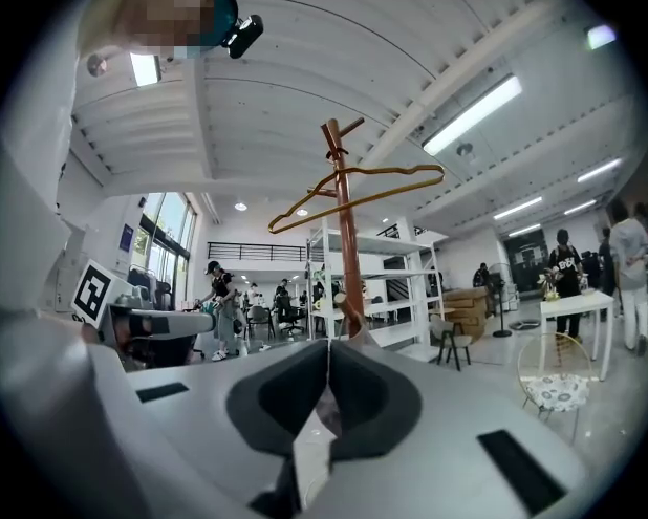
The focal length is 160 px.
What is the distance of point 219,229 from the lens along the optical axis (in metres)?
5.903

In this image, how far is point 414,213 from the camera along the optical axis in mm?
3063

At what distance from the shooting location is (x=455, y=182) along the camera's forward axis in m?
2.135

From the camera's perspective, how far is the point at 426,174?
204.9 cm

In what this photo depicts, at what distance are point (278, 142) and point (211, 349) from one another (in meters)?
3.068

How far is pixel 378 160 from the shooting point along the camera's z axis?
66.73 inches

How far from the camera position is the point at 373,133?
1491mm

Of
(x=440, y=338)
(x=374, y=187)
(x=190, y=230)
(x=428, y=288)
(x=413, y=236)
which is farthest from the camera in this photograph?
(x=190, y=230)

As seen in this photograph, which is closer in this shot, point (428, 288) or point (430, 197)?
point (430, 197)

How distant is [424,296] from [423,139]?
7.851 ft

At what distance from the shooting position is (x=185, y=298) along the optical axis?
14.917ft

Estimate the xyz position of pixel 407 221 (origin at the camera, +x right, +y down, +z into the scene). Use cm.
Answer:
(163.2, -74.5, 285.0)

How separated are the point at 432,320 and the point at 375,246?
1.288m

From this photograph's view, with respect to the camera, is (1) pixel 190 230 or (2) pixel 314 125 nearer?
(2) pixel 314 125

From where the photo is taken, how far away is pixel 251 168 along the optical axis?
1.877 metres

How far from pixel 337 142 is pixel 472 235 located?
16.587ft

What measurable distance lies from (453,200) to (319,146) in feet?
8.322

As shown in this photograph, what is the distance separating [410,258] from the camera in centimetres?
269.4

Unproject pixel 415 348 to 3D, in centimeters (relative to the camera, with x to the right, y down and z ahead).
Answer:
(150.9, 147.0, 218.3)

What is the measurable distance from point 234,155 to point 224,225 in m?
5.316

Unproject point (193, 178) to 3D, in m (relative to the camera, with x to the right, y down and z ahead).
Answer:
(-1.727, -1.071, 1.624)

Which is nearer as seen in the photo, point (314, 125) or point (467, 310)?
point (314, 125)

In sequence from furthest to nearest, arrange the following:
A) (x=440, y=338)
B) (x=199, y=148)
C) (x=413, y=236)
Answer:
(x=413, y=236), (x=440, y=338), (x=199, y=148)
